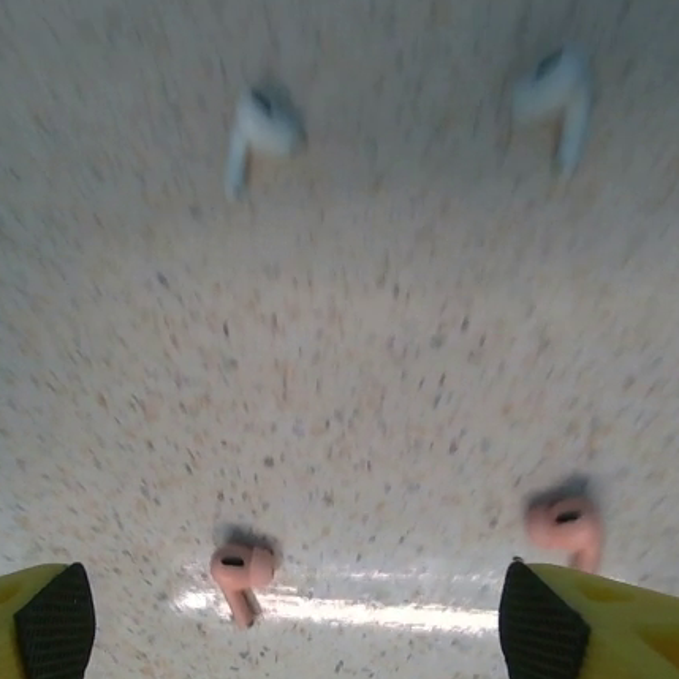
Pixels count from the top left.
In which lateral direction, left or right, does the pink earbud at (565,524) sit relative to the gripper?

Right.

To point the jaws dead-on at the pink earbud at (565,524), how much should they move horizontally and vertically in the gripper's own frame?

8.0cm to the right / 4.9cm down.

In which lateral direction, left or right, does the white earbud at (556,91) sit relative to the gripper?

Right.

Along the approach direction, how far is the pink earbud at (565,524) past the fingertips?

Approximately 7.3cm.

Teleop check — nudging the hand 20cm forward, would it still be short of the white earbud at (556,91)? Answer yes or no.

No.

